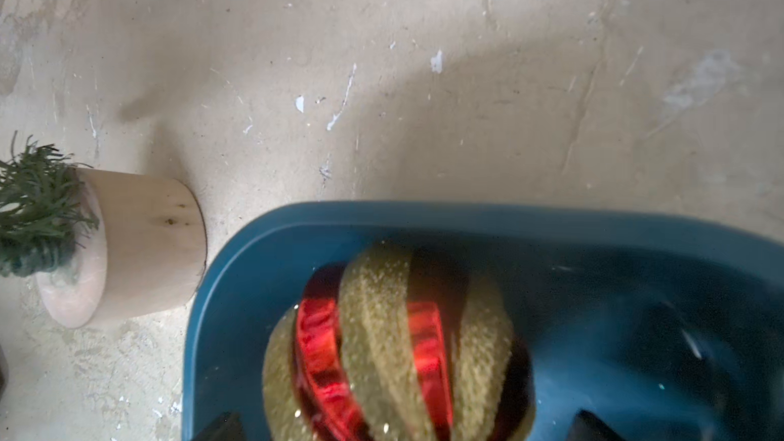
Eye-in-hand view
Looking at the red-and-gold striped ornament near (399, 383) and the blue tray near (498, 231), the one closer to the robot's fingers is the red-and-gold striped ornament.
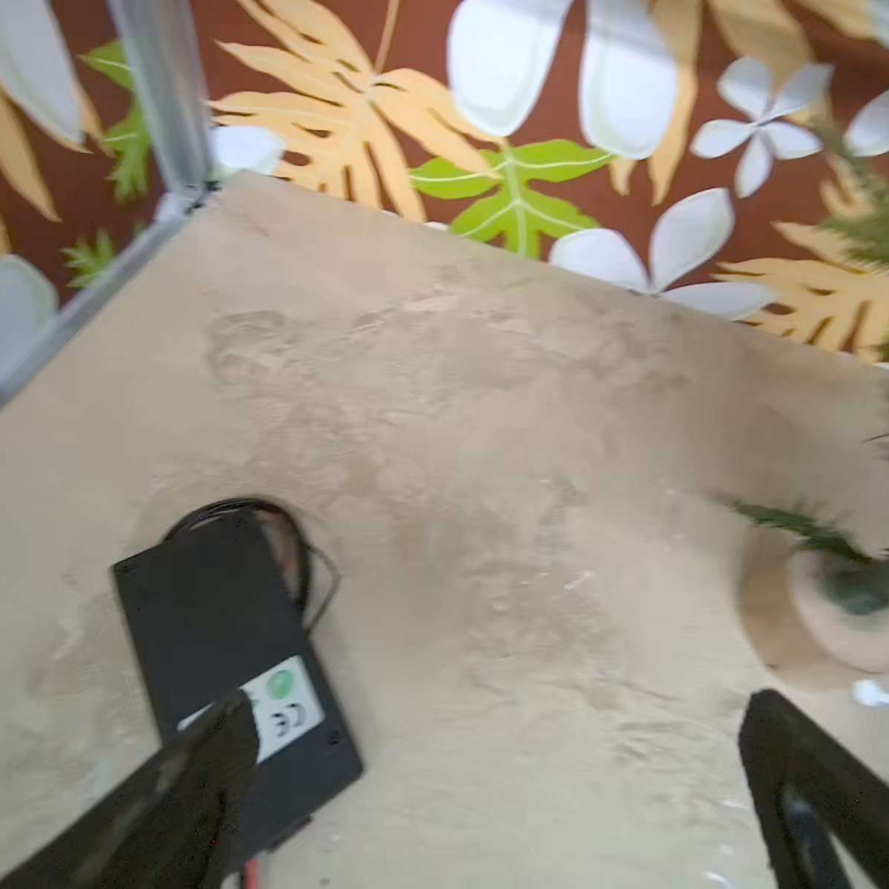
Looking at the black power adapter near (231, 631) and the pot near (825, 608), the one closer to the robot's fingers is the black power adapter.
